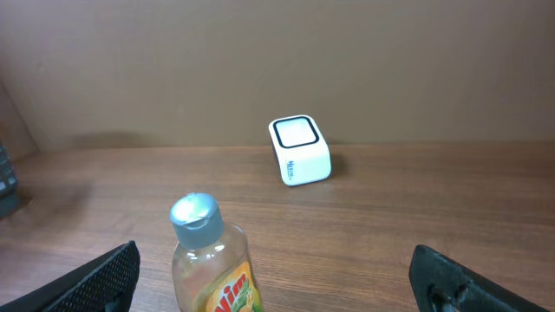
Give me the range from the camera to the spot at pixel (327, 66).
A. 111.2 centimetres
B. 156.5 centimetres
C. 56.1 centimetres
D. 79.0 centimetres
-> C
In this photo, does the spot at pixel (455, 36) lie less than 19 centimetres from the point the shot was taken from?
A. No
B. Yes
-> A
Is the spot at pixel (516, 286) nearer to the camera than the spot at pixel (101, 64), or the other way round?
A. the spot at pixel (516, 286)
B. the spot at pixel (101, 64)
-> A
Give the depth of the spot at pixel (508, 68) relative to the camera.
A. 48.2 centimetres
B. 81.8 centimetres
-> A
From the camera's point of view, which is nearer: the spot at pixel (535, 212) or the spot at pixel (128, 67)?
A. the spot at pixel (128, 67)
B. the spot at pixel (535, 212)
-> B
